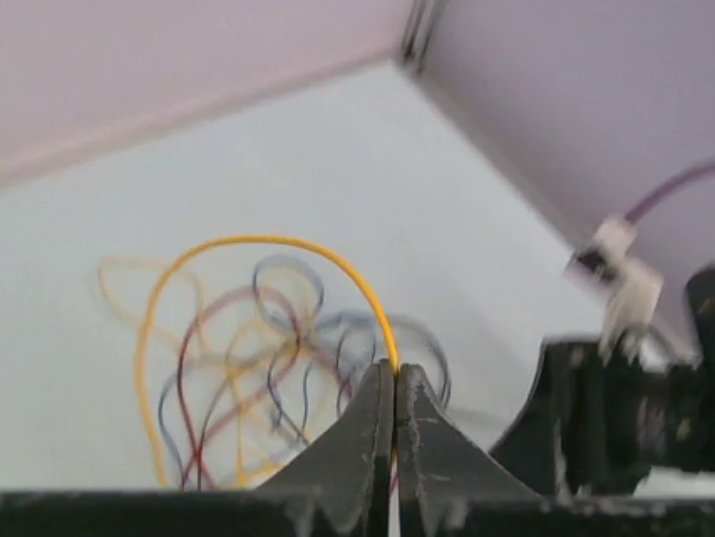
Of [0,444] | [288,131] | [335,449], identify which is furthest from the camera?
[288,131]

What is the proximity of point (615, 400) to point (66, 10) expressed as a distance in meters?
0.541

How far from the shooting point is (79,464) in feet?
1.686

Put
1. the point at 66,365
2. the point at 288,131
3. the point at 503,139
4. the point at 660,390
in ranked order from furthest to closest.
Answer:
1. the point at 503,139
2. the point at 288,131
3. the point at 66,365
4. the point at 660,390

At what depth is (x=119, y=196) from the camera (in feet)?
2.188

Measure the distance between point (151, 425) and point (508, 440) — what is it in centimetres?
30.3

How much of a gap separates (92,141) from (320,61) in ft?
0.968

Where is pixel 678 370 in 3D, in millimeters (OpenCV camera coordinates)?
(173, 55, 338)

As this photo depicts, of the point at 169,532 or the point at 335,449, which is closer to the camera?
the point at 169,532

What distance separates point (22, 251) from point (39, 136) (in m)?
0.124

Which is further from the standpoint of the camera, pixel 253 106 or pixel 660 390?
pixel 253 106

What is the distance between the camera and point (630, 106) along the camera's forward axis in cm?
70.3

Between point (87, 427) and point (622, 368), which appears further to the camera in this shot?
point (87, 427)

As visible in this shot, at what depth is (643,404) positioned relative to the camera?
0.346m

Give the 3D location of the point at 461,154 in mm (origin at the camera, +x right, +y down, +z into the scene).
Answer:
(128, -139, 804)

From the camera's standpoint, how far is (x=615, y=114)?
72.3 cm

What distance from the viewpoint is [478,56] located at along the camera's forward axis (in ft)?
2.803

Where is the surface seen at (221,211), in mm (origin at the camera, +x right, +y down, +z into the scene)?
(-137, -57, 682)

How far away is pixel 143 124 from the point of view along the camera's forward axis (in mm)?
723

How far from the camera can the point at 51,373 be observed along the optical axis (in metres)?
0.551

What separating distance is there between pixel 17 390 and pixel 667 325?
2.223ft

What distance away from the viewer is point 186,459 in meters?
0.531

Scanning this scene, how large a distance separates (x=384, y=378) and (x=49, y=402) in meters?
0.484
